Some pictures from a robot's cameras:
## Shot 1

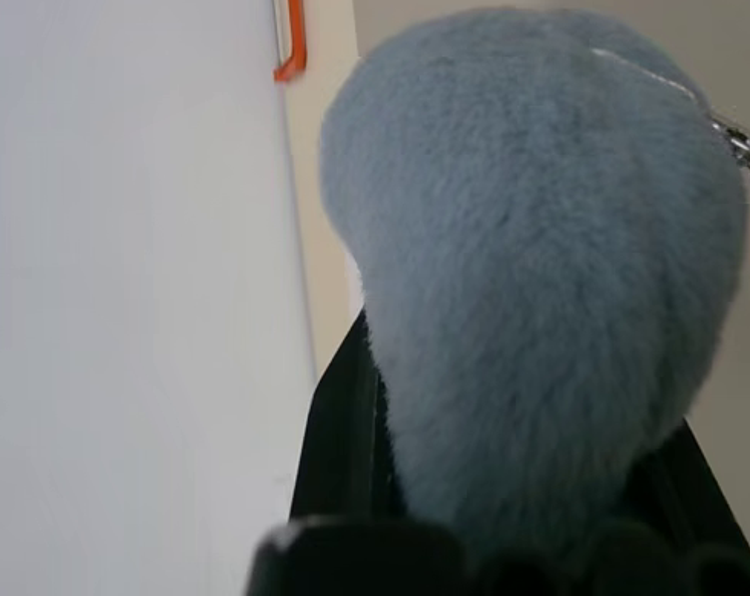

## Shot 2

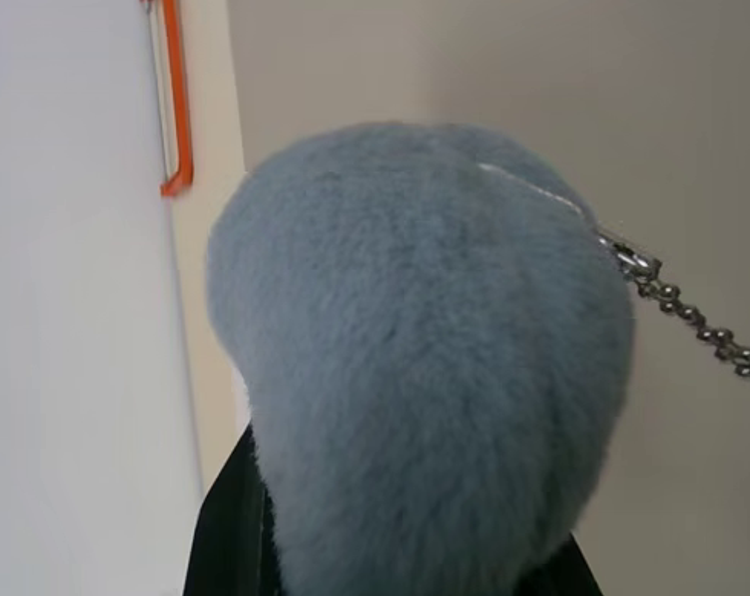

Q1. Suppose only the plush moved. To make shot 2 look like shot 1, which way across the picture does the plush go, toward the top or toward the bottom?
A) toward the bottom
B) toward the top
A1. B)

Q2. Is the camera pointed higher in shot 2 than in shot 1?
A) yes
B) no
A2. A)

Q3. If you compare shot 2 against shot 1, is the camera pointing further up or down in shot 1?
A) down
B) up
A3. A)

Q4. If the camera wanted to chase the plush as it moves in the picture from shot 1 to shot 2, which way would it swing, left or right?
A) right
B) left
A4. B)

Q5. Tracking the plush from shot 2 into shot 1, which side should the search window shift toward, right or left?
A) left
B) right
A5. B)

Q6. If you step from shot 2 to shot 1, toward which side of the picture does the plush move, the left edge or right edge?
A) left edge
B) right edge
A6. B)

